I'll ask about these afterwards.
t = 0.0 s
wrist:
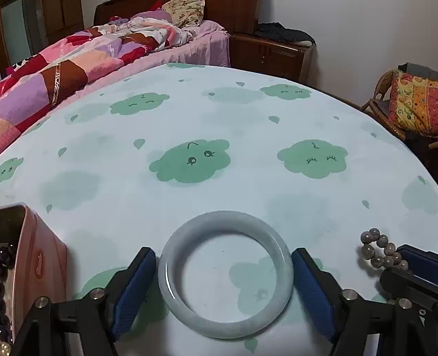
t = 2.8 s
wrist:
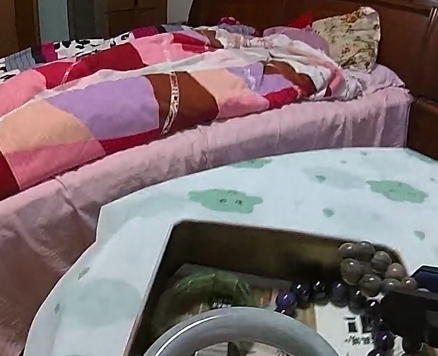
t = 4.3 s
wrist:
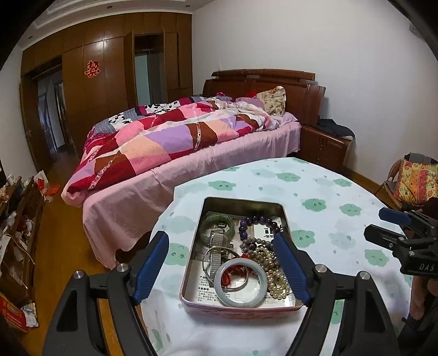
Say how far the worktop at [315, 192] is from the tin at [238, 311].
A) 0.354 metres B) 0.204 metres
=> A) 0.354 metres
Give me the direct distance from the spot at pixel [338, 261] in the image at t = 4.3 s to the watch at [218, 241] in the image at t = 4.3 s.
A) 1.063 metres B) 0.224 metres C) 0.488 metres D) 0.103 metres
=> B) 0.224 metres
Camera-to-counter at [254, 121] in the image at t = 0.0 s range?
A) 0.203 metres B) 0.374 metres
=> A) 0.203 metres
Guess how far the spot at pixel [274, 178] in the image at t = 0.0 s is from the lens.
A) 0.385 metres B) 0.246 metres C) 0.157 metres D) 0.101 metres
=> C) 0.157 metres
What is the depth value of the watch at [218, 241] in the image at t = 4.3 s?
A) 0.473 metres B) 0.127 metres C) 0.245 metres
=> C) 0.245 metres
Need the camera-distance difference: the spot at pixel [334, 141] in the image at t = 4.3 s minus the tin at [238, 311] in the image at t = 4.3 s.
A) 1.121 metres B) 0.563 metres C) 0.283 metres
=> A) 1.121 metres
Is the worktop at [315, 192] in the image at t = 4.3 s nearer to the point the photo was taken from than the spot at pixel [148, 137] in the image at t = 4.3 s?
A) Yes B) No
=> A) Yes
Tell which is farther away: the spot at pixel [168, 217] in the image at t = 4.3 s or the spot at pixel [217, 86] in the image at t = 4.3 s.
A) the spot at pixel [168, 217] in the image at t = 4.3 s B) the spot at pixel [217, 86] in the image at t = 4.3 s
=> B) the spot at pixel [217, 86] in the image at t = 4.3 s
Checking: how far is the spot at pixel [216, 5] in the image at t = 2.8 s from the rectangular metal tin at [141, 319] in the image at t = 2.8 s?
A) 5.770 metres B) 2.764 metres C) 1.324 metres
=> B) 2.764 metres
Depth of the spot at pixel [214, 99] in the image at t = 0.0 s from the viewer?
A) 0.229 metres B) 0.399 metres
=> A) 0.229 metres
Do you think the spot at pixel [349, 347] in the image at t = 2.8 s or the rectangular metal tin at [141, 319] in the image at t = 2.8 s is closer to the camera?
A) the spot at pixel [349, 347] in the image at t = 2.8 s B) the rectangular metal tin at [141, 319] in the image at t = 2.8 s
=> B) the rectangular metal tin at [141, 319] in the image at t = 2.8 s
